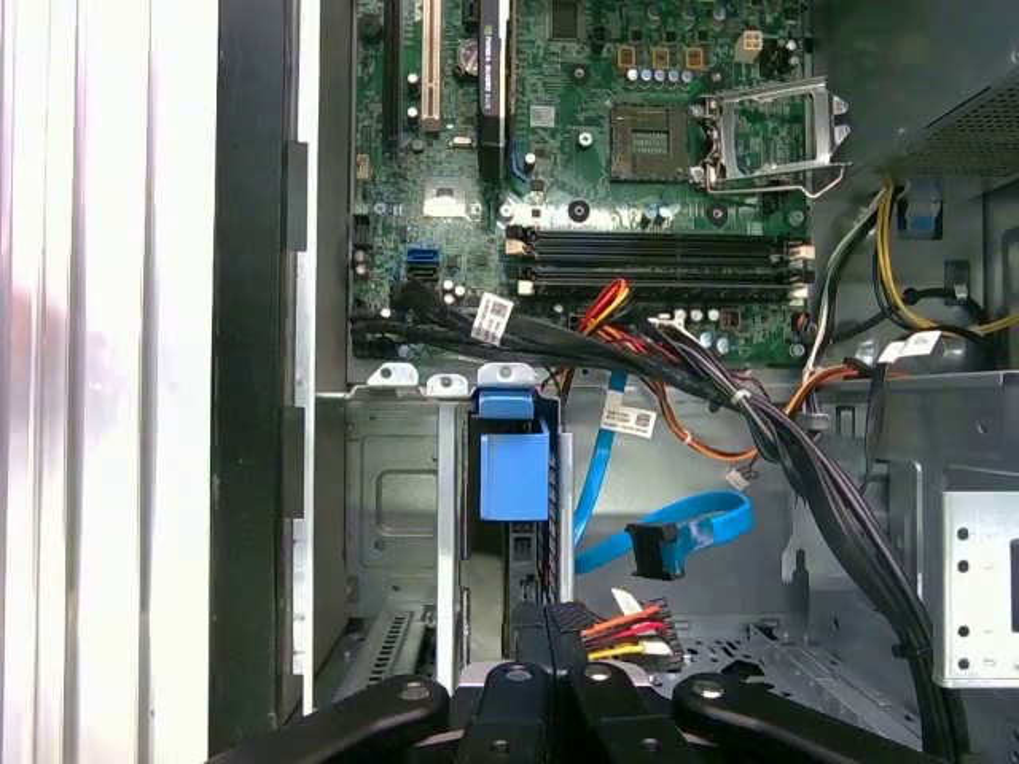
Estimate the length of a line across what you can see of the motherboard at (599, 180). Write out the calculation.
Actual size ~ 23.0 cm
Endpoints: (355, 178), (794, 183)
Size in the image = sqrt((794 - 355)**2 + (183 - 178)**2) = 439 px
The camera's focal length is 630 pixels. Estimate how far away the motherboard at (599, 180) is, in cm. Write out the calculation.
Depth = focal length * actual size / size in the image = 630 * 23.0 / 439 = 33.0 cm
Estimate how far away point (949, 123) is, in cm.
25.6
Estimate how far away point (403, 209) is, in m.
0.33
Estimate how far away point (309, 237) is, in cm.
18.2
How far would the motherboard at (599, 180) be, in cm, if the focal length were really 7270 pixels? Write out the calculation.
Depth = focal length * actual size / size in the image = 7270 * 23.0 / 439 = 380.9 cm
